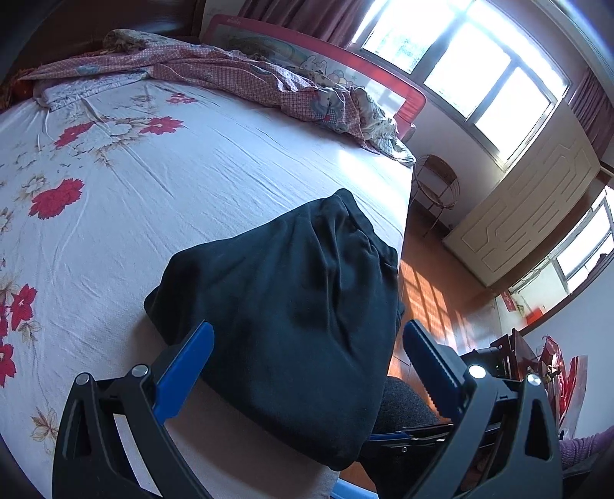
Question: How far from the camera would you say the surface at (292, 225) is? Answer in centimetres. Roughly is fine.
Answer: 26

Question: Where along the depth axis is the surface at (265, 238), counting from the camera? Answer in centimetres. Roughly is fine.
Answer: 24

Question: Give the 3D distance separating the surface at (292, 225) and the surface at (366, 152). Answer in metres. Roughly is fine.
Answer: 0.70

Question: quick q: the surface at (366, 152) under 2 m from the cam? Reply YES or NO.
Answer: YES

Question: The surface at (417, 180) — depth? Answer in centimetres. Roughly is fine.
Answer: 174

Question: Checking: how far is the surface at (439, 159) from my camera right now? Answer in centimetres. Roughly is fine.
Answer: 164

